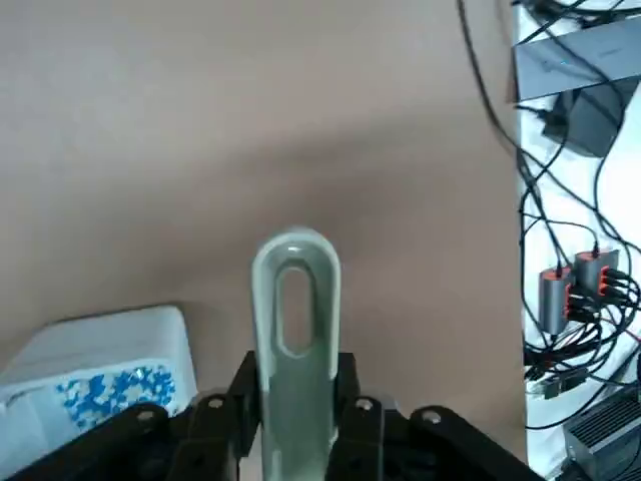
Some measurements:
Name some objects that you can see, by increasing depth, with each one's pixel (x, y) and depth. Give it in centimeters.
white plastic container: [72, 376], 29.6 cm
black electronic device: [543, 67], 45.2 cm
black power adapter: [588, 119], 48.7 cm
black electronic device: [554, 285], 56.0 cm
black electronic device: [590, 268], 56.9 cm
black electronic device: [604, 441], 65.8 cm

